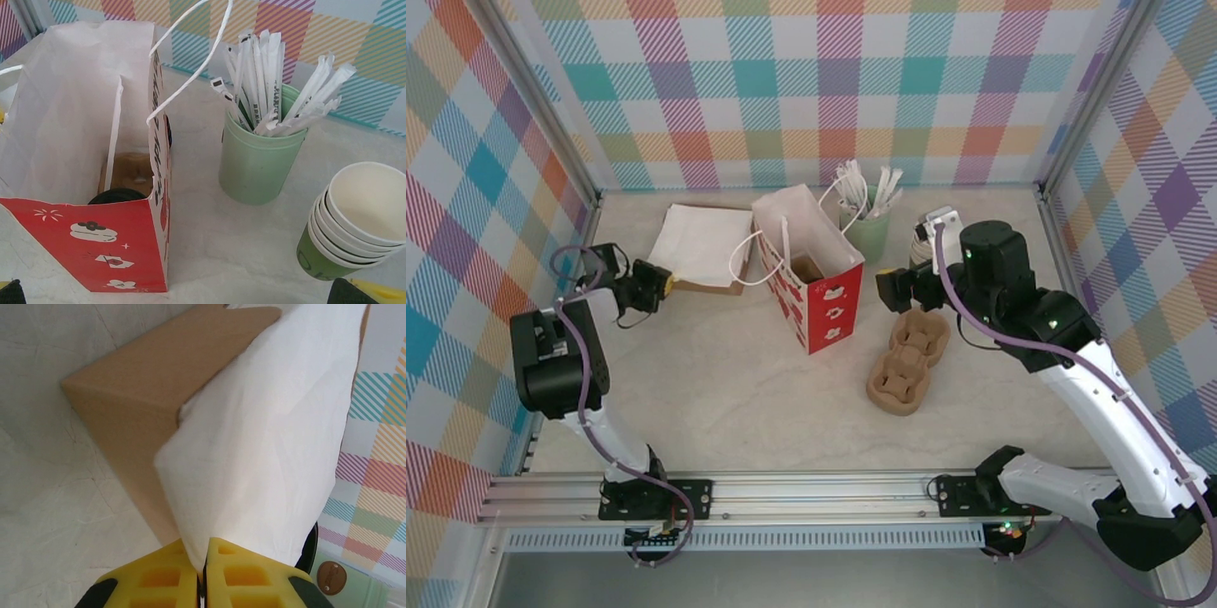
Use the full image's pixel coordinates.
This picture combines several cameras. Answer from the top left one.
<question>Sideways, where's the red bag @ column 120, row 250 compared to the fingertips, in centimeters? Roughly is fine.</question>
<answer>Left by 5 centimeters</answer>
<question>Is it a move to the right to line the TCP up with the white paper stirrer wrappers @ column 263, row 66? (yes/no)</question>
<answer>Yes</answer>
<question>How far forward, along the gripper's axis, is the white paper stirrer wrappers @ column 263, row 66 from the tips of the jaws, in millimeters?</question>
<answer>Roughly 345 millimeters</answer>
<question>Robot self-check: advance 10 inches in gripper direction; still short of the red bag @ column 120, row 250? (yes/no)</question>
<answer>No</answer>
